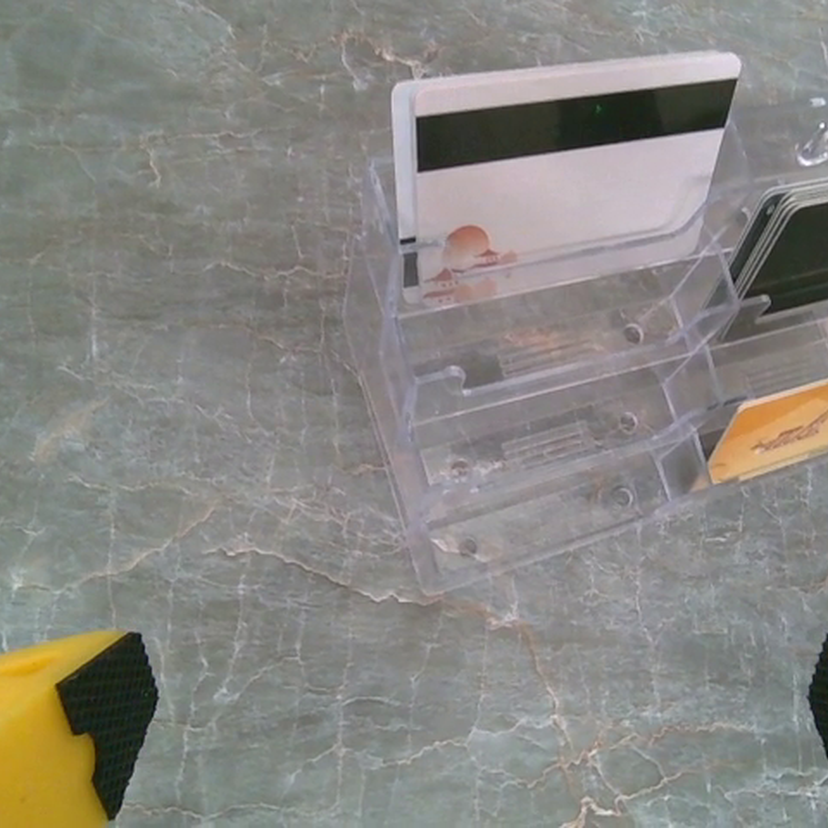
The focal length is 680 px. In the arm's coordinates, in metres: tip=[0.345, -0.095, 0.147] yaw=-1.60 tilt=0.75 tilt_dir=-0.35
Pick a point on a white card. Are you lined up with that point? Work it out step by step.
White card: at (568, 173)
Where the gripper would land, going straight down: (366, 624)
Gap right in the picture ≈ 0.036 m
Gap up in the picture ≈ 0.111 m
Picture right, in the arm's axes = (cos(yaw), sin(yaw)) = (cos(-1.60), sin(-1.60)) = (-0.029, -1.000)
Picture up, in the arm's axes = (-sin(yaw), cos(yaw)) = (1.000, -0.029)
Move = gap right × picture right + gap up × picture up = 0.036 × (-0.029, -1.000) + 0.111 × (1.000, -0.029) = (0.110, -0.039) m
Goal = tip + move = (0.345, -0.095) + (0.110, -0.039) = (0.455, -0.134) m
Length of the move = √(0.110² + (-0.039)²) = 0.117 m
Lined up (within 0.02 m)? 0.117 ≥ 0.02, so no
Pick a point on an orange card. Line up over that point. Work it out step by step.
Orange card: at (818, 414)
Where the gripper would land, going straight down: (366, 624)
Gap right in the picture ≈ 0.153 m
Gap up in the picture ≈ 0.070 m
Picture right, in the arm's axes = (cos(yaw), sin(yaw)) = (cos(-1.60), sin(-1.60)) = (-0.029, -1.000)
Picture up, in the arm's axes = (-sin(yaw), cos(yaw)) = (1.000, -0.029)
Move = gap right × picture right + gap up × picture up = 0.153 × (-0.029, -1.000) + 0.070 × (1.000, -0.029) = (0.066, -0.155) m
Goal = tip + move = (0.345, -0.095) + (0.066, -0.155) = (0.411, -0.250) m
Length of the move = √(0.066² + (-0.155)²) = 0.168 m
Already lined up (within 0.02 m)? 0.168 ≥ 0.02, so no
